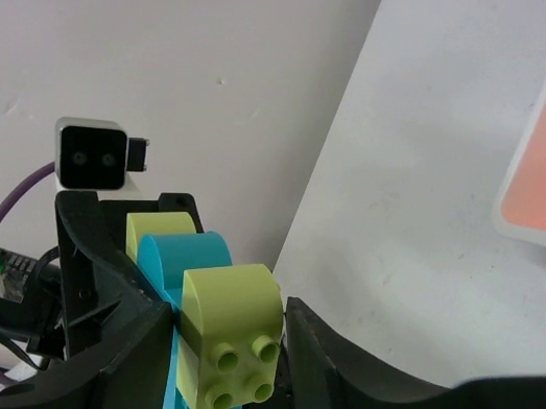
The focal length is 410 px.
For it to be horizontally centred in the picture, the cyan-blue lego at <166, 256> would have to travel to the right.
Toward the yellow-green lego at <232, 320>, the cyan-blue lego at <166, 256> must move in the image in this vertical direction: down.
